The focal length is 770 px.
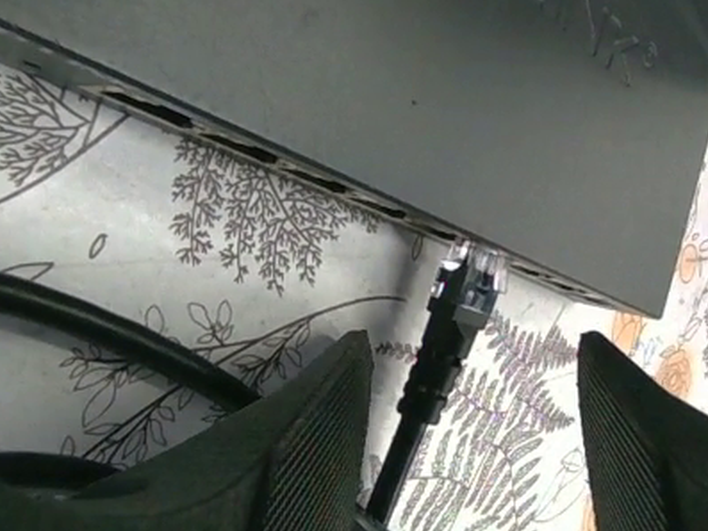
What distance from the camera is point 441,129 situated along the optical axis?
125 mm

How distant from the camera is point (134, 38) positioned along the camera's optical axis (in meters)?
0.094

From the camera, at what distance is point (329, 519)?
0.104 m

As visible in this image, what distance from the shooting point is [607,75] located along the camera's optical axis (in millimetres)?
151

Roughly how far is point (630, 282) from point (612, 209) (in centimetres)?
2.0

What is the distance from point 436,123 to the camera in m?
0.124

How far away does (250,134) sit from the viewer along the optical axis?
106 millimetres

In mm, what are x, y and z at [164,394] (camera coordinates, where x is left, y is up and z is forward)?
(30, -21, 132)

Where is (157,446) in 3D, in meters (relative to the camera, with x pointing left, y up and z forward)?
(0.031, -0.029, 0.133)

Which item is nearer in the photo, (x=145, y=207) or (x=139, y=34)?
(x=139, y=34)

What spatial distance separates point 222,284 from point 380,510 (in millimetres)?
58

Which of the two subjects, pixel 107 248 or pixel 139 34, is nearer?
pixel 139 34

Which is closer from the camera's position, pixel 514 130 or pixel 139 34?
pixel 139 34

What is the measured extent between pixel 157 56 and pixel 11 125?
0.028 m

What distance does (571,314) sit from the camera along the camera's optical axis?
0.655ft

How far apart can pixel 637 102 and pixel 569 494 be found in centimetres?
11.4

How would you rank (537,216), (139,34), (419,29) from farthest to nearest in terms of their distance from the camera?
1. (537,216)
2. (419,29)
3. (139,34)

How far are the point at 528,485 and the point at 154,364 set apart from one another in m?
0.114

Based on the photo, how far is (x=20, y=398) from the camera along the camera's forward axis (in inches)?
4.66

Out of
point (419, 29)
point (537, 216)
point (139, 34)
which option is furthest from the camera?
point (537, 216)

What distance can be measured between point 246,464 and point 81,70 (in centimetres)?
4.9

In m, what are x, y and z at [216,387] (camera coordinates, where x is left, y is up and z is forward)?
(0.022, -0.020, 0.134)

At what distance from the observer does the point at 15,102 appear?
112 mm
